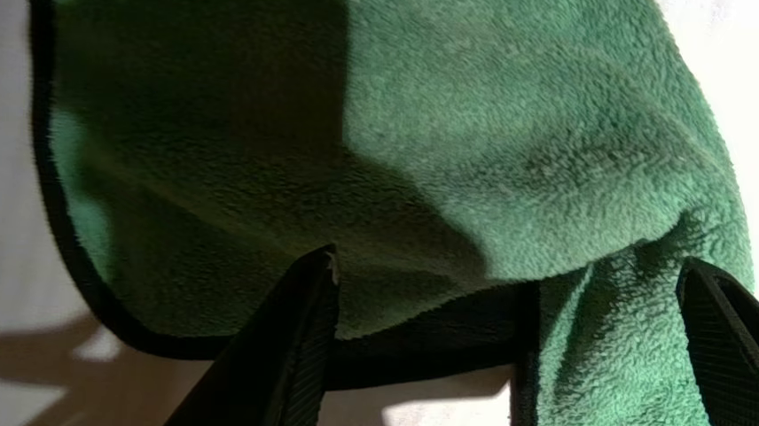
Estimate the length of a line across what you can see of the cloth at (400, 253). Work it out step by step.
Actual size ≈ 18.4 cm
Edge pixels: (63, 253), (748, 253)
Size in pixels = 748 - 63 = 685 px
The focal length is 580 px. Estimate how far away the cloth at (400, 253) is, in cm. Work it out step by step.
Distance from the camera = focal length * actual size / size in pixels = 580 * 18.4 / 685 = 15.6 cm
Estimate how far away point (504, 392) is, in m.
0.197
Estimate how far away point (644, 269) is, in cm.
15.0
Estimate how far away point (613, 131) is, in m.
0.144
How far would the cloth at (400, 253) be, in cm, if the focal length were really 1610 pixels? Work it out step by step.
Distance from the camera = focal length * actual size / size in pixels = 1610 * 18.4 / 685 = 43.2 cm
